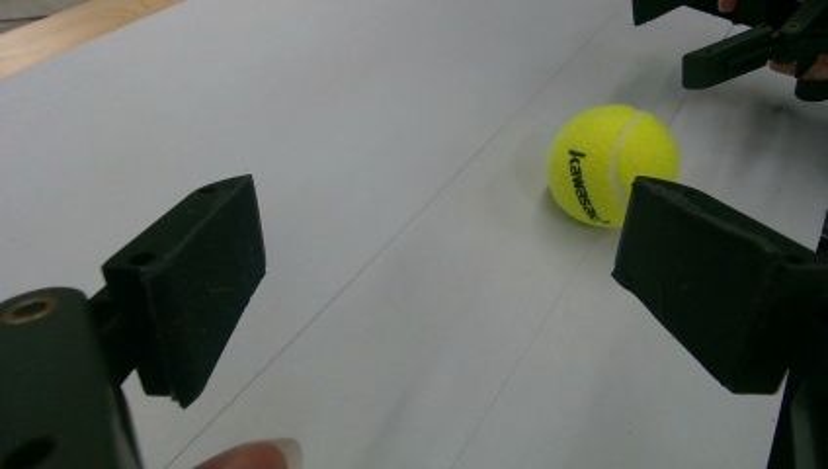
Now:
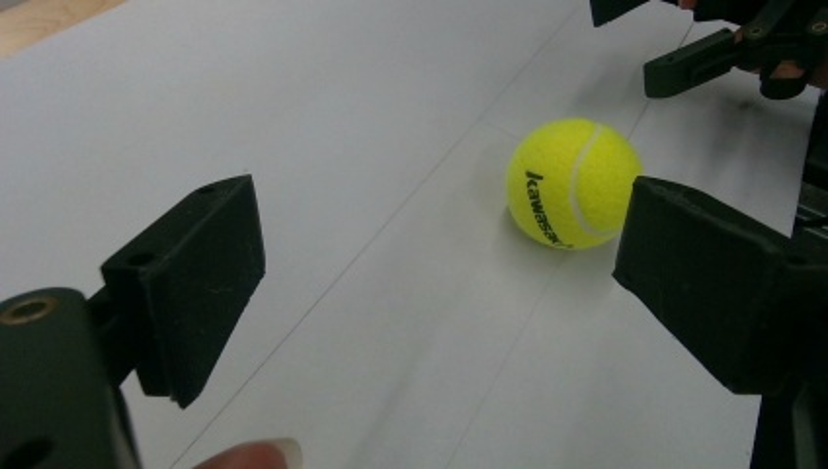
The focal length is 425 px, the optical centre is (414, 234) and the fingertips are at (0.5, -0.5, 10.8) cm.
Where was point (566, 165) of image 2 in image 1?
[608, 144]
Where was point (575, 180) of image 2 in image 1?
[615, 158]
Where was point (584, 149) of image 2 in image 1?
[626, 130]
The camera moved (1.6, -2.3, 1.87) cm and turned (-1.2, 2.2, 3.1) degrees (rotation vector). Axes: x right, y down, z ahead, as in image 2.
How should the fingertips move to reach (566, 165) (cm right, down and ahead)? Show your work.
Same point in image 1: (608, 144)
Lens distortion: small
With the camera's turn undone = (608, 144) rotated by (1.2, -2.2, -3.1) degrees = (584, 126)
Parallax in y = 126 − 165 = -39 px
Pixels from centre = 126 − 234 = -108 px
Depth = (focal length × move down − pixels from centre × move ahead) ÷ parallax = (425 × (-2.3) − (-108) × 1.87) ÷ (-39) = (-977.5 − (-201.96)) ÷ (-39) = -775.54 ÷ (-39) = 19.9 cm
Right of the camera = (x − centre x) × depth ÷ focal length = (566 − 414) × 19.9 ÷ 425 = 7.1 cm
Down from the camera = (y − centre y) × depth ÷ focal length = (165 − 234) × 19.9 ÷ 425 = -3.2 cm
From the fingertips = (right, down, depth) − fingertips = (7.1, -3.2, 19.9) − (0.5, -0.5, 10.8) = (6.6, -2.7, 9.1) cm
Between the fingers? no
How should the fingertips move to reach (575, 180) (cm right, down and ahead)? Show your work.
Same point in image 1: (615, 158)
Lens distortion: small
With the camera's turn undone = (615, 158) rotated by (1.2, -2.2, -3.1) degrees = (592, 140)
Parallax in y = 140 − 180 = -40 px
Pixels from centre = 140 − 234 = -94 px
Depth = (focal length × move down − pixels from centre × move ahead) ÷ parallax = (425 × (-2.3) − (-94) × 1.87) ÷ (-40) = (-977.5 − (-175.78)) ÷ (-40) = -801.72 ÷ (-40) = 20.0 cm
Right of the camera = (x − centre x) × depth ÷ focal length = (575 − 414) × 20.0 ÷ 425 = 7.6 cm
Down from the camera = (y − centre y) × depth ÷ focal length = (180 − 234) × 20.0 ÷ 425 = -2.5 cm
From the fingertips = (right, down, depth) − fingertips = (7.6, -2.5, 20.0) − (0.5, -0.5, 10.8) = (7.1, -2.0, 9.2) cm
Between the fingers? no
